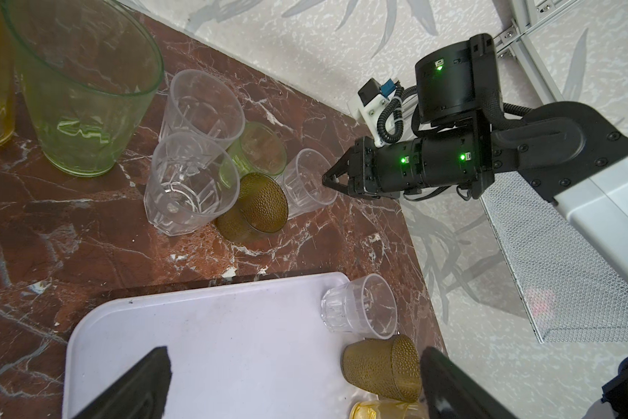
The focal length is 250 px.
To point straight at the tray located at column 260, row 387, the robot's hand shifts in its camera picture down.
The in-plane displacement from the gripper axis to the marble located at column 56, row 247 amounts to 21.7 cm left and 3.3 cm down.
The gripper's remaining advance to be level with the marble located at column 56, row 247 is 13.3 cm.
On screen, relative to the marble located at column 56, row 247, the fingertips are lower.
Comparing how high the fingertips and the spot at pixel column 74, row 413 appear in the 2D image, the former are higher.
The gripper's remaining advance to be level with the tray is 12.4 cm.
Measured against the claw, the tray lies left.
